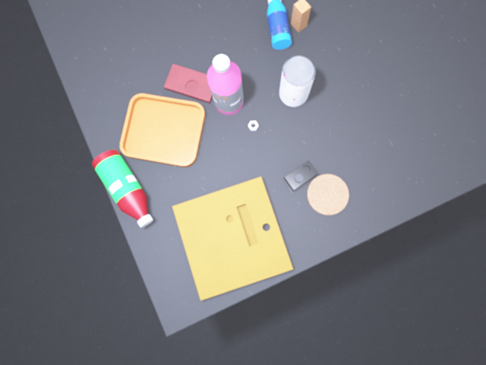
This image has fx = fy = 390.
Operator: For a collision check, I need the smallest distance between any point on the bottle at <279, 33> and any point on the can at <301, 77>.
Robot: 7.9 centimetres.
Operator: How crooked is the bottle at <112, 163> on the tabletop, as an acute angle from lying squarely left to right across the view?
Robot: 56 degrees.
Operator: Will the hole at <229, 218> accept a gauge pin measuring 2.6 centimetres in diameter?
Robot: No.
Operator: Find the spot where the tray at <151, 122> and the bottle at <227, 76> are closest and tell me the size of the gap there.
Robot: 2.8 centimetres.
